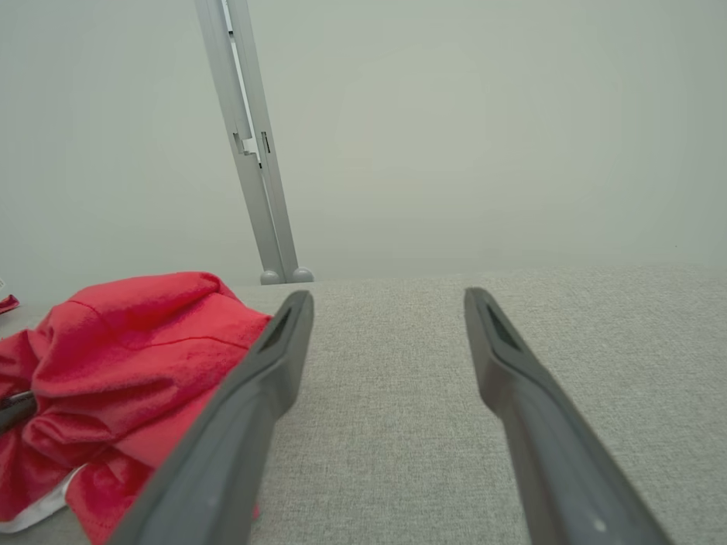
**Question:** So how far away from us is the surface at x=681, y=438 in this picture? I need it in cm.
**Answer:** 21.3cm

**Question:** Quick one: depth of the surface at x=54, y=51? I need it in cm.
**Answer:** 61.7cm

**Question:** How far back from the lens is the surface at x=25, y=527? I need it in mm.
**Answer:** 205mm

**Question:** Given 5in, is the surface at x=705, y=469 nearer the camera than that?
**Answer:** no

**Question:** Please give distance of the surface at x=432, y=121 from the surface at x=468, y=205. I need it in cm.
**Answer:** 15.9cm

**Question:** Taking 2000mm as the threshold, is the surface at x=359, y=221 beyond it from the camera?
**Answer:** no

